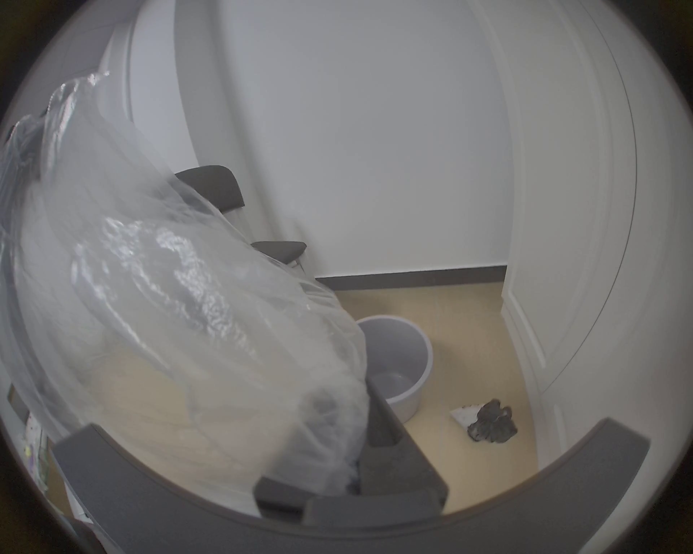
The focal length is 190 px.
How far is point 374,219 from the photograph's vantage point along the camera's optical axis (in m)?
0.789

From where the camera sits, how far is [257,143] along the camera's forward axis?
0.721 metres

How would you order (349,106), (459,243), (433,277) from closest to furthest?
(349,106)
(459,243)
(433,277)

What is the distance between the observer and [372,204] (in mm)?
756

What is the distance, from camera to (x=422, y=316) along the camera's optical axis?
2.396ft

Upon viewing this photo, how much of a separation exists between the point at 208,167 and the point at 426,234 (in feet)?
3.020

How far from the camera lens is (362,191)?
73.6 cm

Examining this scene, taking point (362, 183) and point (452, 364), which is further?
point (362, 183)

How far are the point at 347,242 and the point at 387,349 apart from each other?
550 millimetres

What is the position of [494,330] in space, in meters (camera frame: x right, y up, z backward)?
(0.539, -0.193, -0.561)

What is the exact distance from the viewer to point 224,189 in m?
0.591

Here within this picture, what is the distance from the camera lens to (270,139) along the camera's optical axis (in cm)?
70.0

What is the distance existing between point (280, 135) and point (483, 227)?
37.85 inches

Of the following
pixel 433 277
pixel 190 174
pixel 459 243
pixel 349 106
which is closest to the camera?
pixel 190 174

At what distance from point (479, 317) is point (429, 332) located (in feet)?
0.705

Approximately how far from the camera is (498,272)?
724 mm

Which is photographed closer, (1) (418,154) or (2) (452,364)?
(2) (452,364)

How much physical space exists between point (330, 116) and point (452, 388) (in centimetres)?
104.2

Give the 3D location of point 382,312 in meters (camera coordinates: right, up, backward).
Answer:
(0.158, -0.155, -0.823)

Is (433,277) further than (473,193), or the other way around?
(433,277)

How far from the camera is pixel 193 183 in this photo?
1.659 ft

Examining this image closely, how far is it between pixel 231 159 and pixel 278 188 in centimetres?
27.7

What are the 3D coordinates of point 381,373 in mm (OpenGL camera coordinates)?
(106, -297, -537)
